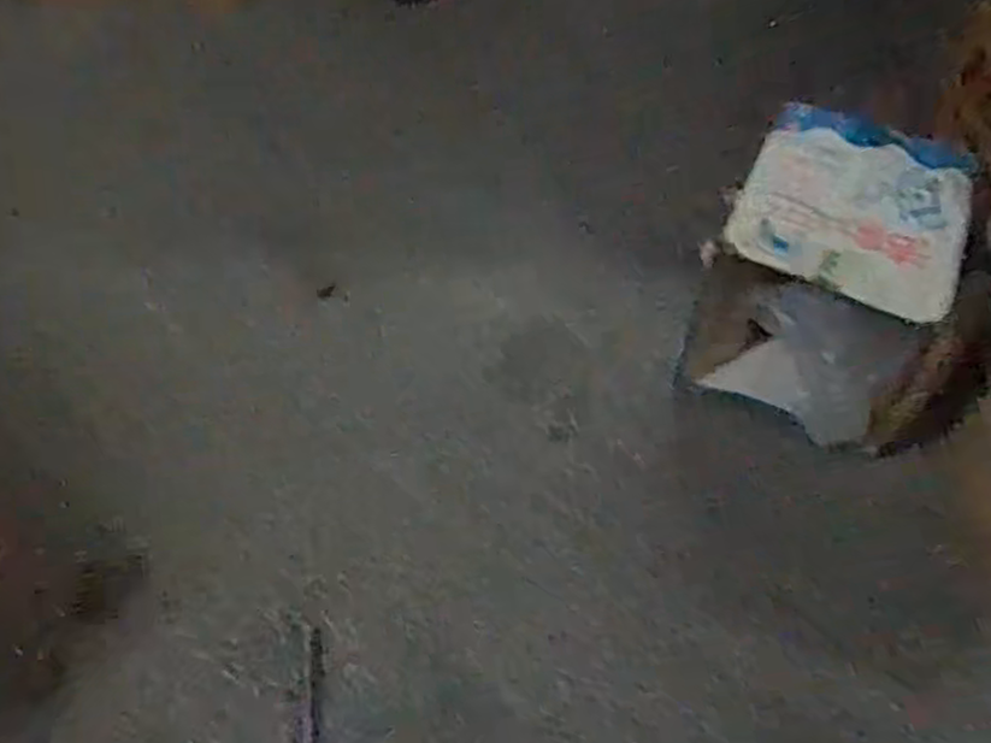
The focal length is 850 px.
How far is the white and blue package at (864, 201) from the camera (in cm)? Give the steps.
Opposite edges: (748, 172), (965, 255)
True size ≈ 22.1 cm
Size in pixels = sqrt((965 - 748)^2 + (255 - 172)^2) = 232 px
Depth = focal length * true size / size in pixels = 850 * 22.1 / 232 = 81.0 cm
